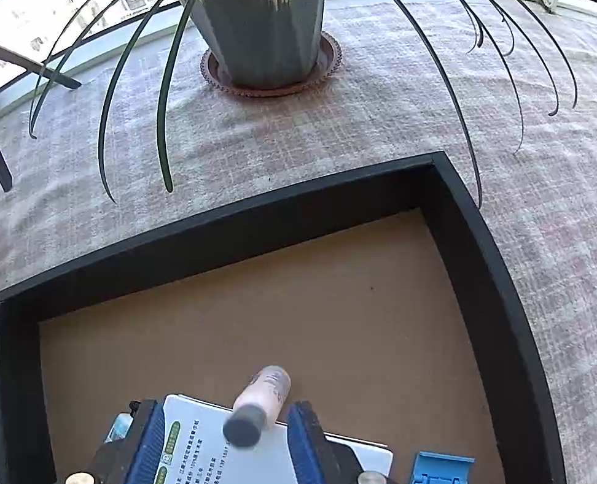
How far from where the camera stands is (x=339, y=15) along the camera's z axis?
387 mm

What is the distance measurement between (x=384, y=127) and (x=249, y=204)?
150 millimetres

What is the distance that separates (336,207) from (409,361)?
101mm

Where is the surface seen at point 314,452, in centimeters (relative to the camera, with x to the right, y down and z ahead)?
(0.6, 5.2, 8.5)

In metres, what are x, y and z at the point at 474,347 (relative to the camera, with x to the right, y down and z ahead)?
(0.108, 0.057, 0.205)

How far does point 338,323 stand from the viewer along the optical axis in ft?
0.726

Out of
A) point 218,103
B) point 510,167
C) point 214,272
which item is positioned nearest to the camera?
point 214,272

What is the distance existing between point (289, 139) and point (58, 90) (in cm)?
29.5

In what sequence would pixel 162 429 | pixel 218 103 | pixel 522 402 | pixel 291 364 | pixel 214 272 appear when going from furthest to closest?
pixel 218 103
pixel 214 272
pixel 291 364
pixel 522 402
pixel 162 429

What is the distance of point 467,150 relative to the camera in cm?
28.5

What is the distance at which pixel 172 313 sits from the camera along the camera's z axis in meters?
0.225

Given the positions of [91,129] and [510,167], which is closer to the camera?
[510,167]

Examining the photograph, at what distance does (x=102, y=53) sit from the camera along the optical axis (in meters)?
0.363

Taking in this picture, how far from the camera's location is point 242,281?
0.235 metres

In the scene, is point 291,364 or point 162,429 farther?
point 291,364

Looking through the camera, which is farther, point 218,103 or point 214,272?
point 218,103

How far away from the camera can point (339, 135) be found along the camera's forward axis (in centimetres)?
29.2

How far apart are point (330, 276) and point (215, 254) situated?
7.2cm

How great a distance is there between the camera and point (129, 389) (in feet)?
0.662

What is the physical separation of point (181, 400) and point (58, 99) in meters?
0.375

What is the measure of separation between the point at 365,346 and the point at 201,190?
15.9 cm

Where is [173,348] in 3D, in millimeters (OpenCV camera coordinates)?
(-76, 64, 215)

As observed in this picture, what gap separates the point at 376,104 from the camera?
1.015 feet
